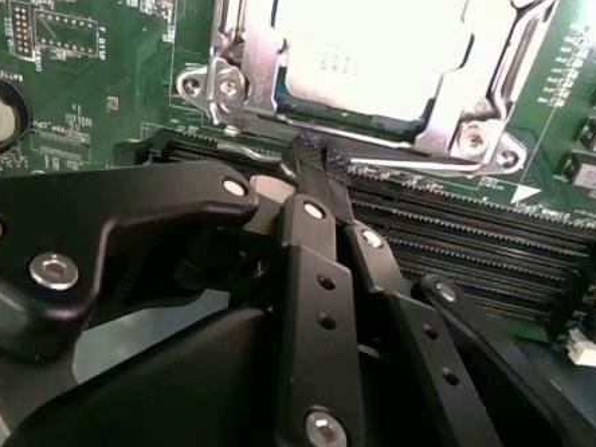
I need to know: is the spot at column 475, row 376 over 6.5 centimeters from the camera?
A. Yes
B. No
A
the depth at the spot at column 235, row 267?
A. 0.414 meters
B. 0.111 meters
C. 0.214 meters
B
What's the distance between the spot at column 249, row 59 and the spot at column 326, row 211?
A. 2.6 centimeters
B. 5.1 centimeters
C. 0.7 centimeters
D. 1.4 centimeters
B
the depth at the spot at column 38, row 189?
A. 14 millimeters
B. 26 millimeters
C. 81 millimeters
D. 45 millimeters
C
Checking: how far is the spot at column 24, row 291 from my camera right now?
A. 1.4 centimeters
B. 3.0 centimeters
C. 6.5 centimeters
C
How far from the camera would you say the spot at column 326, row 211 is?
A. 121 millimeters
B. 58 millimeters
A
